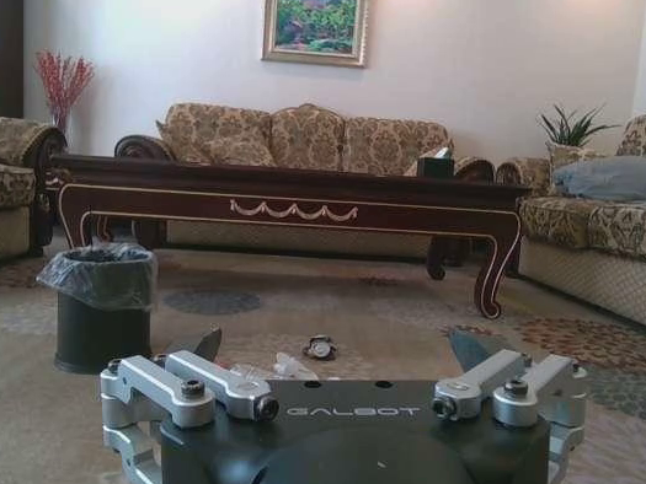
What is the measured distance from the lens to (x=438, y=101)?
3.730 metres

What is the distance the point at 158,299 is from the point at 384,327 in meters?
0.828

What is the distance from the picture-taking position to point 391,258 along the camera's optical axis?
9.699 ft

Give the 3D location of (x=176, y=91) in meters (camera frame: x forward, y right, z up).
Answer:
(3.621, -1.117, 1.152)

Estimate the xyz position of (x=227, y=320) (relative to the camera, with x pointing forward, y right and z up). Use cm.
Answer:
(158.9, -31.6, -25.7)

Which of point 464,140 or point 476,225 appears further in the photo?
point 464,140

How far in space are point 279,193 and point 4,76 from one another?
2798mm

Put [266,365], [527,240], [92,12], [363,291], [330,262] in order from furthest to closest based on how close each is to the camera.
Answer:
[92,12]
[330,262]
[527,240]
[363,291]
[266,365]

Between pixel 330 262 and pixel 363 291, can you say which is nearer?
pixel 363 291

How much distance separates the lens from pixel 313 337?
147.8 centimetres

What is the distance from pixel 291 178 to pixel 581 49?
325.6 centimetres

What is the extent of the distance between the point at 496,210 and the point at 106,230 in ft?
7.352

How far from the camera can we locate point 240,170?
162.3cm

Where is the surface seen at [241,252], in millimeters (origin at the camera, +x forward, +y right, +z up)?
(2921, -492, -63)

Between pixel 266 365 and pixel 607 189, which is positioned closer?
pixel 266 365

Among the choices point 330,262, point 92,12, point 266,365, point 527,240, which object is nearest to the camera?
point 266,365

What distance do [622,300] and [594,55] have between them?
2745 millimetres

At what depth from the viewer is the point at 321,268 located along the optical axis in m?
2.612

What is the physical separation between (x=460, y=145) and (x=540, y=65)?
89.0cm

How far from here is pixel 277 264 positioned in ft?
8.560

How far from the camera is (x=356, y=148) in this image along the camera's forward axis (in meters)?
3.429

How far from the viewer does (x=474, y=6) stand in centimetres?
365.5

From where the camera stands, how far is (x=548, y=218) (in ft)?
7.303
